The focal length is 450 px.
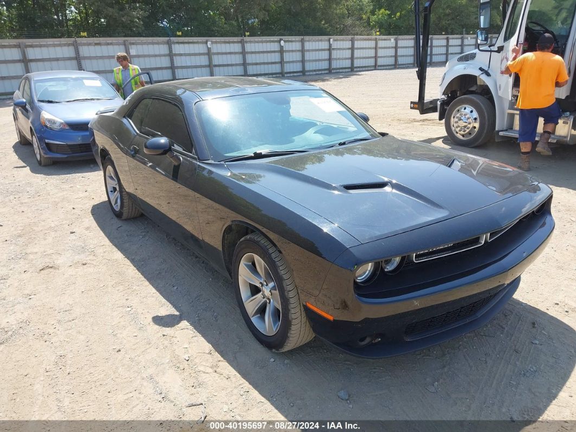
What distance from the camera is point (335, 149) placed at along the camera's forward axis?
139 inches

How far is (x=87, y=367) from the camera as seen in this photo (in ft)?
9.59

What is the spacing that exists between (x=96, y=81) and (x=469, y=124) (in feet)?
23.8

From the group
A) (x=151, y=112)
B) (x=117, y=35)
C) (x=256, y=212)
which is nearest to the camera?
(x=256, y=212)

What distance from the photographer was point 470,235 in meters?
2.42

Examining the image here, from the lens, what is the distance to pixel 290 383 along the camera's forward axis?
2697 mm

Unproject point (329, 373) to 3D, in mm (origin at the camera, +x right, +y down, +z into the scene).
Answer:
(255, 964, 2771)

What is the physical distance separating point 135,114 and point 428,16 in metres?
6.61

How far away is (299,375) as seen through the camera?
276 cm

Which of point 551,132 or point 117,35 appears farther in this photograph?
point 117,35

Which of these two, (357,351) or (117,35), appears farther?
(117,35)

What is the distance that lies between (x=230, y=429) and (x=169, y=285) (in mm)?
1728

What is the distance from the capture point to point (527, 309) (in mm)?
3309

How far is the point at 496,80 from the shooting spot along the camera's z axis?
290 inches

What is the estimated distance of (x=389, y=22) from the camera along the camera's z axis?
1721 inches

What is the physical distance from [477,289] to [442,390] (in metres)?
0.64

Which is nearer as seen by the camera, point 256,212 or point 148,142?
point 256,212

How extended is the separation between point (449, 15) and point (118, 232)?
47.5 m

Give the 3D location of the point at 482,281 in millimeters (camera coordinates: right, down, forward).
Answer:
(1048, 351, 2430)

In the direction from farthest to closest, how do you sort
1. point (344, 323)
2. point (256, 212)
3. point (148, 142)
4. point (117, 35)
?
point (117, 35), point (148, 142), point (256, 212), point (344, 323)

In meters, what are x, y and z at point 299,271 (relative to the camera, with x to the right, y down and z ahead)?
(0.06, 0.30, 2.45)

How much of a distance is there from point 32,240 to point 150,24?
29.7 metres

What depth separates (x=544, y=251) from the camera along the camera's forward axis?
4.17 m
